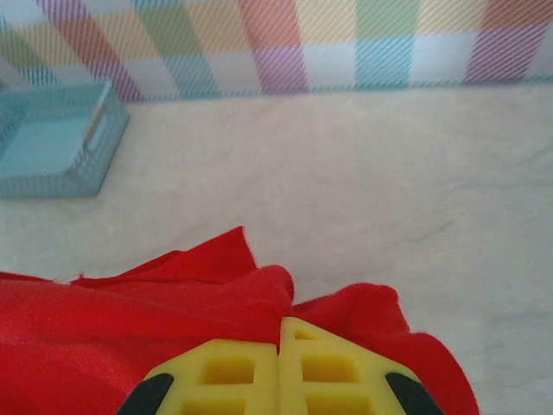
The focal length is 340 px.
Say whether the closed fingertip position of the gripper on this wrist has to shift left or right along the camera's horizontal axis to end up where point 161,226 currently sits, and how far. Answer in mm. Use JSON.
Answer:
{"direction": "left", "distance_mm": 173}

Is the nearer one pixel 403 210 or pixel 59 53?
pixel 403 210

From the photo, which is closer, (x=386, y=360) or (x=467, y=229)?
(x=386, y=360)

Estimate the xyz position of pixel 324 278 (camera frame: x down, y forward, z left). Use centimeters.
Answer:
(8.9, 43.1, -6.6)

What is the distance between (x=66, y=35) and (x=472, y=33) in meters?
0.681

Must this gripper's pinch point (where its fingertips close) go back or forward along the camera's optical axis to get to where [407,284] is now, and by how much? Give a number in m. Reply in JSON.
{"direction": "forward", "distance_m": 0.314}

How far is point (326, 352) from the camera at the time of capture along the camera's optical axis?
0.071 m

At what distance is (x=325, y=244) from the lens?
0.454 m

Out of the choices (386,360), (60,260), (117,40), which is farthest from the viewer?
(117,40)

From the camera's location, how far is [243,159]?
556 millimetres

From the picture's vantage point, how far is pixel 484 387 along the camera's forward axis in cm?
34.2

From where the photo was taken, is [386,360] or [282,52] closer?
[386,360]

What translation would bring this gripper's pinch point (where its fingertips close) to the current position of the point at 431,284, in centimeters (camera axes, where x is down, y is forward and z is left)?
(5.5, 30.9, -18.8)

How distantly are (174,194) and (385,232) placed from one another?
0.328 m

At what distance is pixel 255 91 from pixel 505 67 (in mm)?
420

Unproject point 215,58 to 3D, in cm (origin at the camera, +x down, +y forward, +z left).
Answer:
(-26.8, 60.3, 10.1)

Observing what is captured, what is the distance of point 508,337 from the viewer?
1.178 feet

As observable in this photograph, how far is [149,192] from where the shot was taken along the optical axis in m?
0.563

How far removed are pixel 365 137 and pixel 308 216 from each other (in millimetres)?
162

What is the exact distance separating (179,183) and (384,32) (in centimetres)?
39.8

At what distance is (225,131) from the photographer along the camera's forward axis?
1.960 ft

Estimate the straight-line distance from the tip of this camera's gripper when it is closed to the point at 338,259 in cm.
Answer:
35.8

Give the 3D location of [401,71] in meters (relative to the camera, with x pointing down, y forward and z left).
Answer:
(-0.230, 0.566, -0.216)

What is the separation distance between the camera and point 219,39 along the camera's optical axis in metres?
0.569

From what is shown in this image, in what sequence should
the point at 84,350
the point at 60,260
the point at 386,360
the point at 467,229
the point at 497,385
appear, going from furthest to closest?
the point at 60,260
the point at 467,229
the point at 497,385
the point at 84,350
the point at 386,360

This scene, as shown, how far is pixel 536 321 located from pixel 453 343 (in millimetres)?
90

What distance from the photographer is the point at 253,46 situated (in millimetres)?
570
